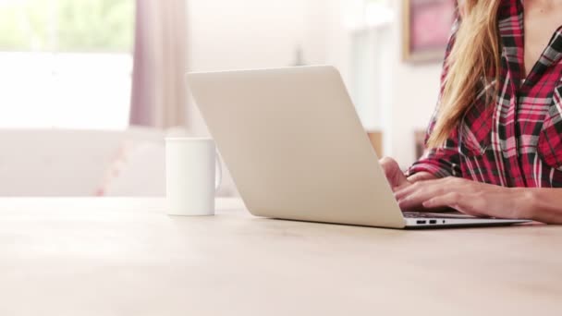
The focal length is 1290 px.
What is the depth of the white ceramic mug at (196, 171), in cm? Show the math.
Edge pixels: (193, 137), (193, 216)
Actual span ≈ 10.7 cm
Span in the image = 216 − 137 = 79 px
Distance from the camera = focal length × actual span ÷ span in the image = 1290 × 10.7 ÷ 79 = 174.7 cm
